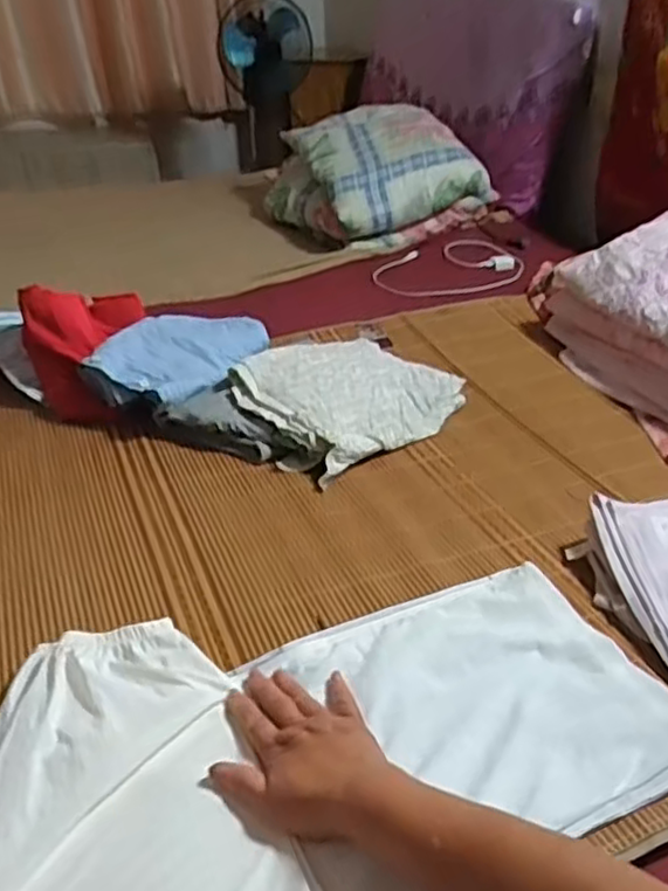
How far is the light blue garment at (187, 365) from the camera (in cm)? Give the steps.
Endpoints: (100, 392), (260, 321)
Actual span ~ 25.2 cm
Span in the image = sqrt((260 - 100)**2 + (392 - 321)**2) = 175 px
Focal length ~ 760 px
Depth = focal length * actual span / span in the image = 760 * 25.2 / 175 = 109.4 cm
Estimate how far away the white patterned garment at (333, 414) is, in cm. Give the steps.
Endpoints: (231, 395), (464, 395)
Actual span ~ 32.8 cm
Span in the image = 464 - 231 = 233 px
Depth = focal length * actual span / span in the image = 760 * 32.8 / 233 = 107.0 cm
